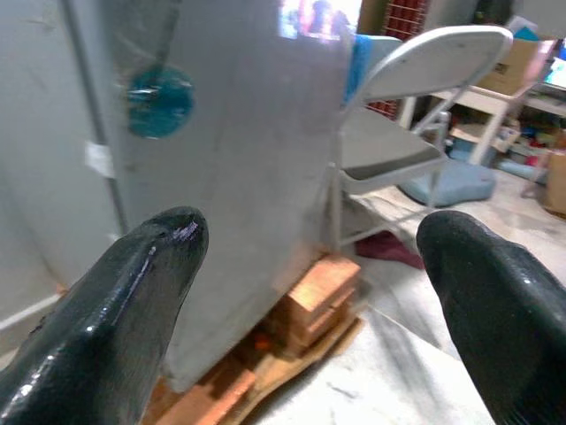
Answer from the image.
### Quick one: the spot at pixel (x=417, y=316) or the spot at pixel (x=122, y=197), which is farther out from the camera? Use a full sentence.
As for the spot at pixel (x=122, y=197) and the spot at pixel (x=417, y=316), the farther away is the spot at pixel (x=417, y=316).

### Work out how far the spot at pixel (x=547, y=301) is from the camera's viewpoint. Use a full sentence.
The spot at pixel (x=547, y=301) has a depth from the camera of 6.0 cm.

### how far is the spot at pixel (x=386, y=287) from the spot at pixel (x=417, y=316) in real life
Use a full sentence.
The Euclidean distance from the spot at pixel (x=417, y=316) to the spot at pixel (x=386, y=287) measures 13.0 cm.

